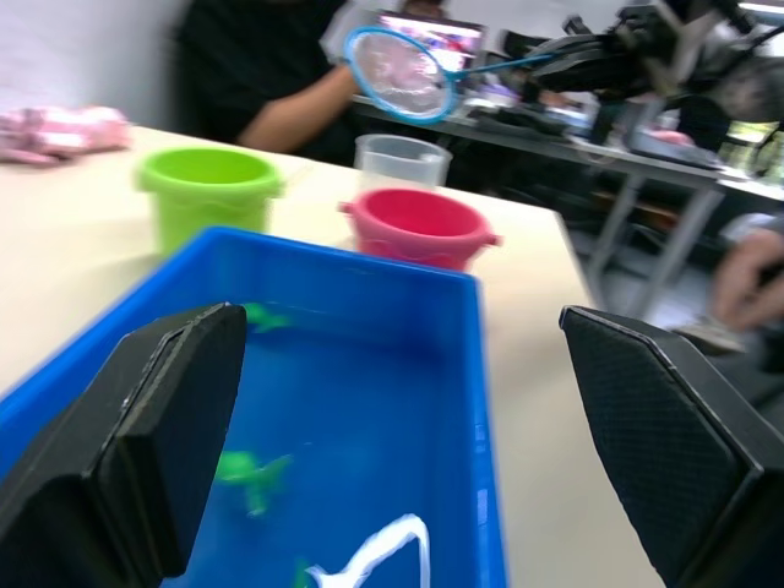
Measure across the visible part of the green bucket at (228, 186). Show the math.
Real span ≈ 10.2 cm
Edge pixels: (156, 205), (278, 174)
Apparent span = sqrt((278 - 156)^2 + (205 - 174)^2) = 126 px
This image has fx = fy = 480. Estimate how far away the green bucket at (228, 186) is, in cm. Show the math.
Depth = focal length * real span / apparent span = 480 * 10.2 / 126 = 38.9 cm
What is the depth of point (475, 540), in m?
0.171
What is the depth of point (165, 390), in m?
0.063
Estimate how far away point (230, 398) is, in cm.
9.1
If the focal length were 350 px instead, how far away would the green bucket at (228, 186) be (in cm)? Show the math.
Depth = focal length * real span / apparent span = 350 * 10.2 / 126 = 28.3 cm
